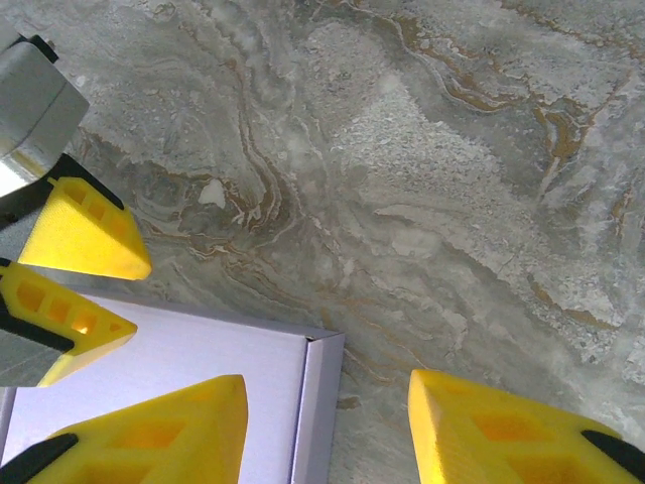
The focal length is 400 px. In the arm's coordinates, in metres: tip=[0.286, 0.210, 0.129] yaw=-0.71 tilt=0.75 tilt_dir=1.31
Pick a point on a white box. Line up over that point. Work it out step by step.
White box: at (182, 347)
Going straight down, the gripper lands at: (413, 358)
Error right in the image ≈ -0.107 m
Error up in the image ≈ 0.007 m
Image right, in the arm's axes = (cos(yaw), sin(yaw)) = (cos(-0.71), sin(-0.71)) = (0.758, -0.652)
Image up, in the arm's axes = (-sin(yaw), cos(yaw)) = (0.652, 0.758)
Move = error right × image right + error up × image up = -0.107 × (0.758, -0.652) + 0.007 × (0.652, 0.758) = (-0.077, 0.075) m
Target = tip + move = (0.286, 0.210) + (-0.077, 0.075) = (0.209, 0.285) m
Distance to move = √((-0.077)² + 0.075²) = 0.107 m
Lined up before moving (within 0.02 m)? 0.107 ≥ 0.02, so no
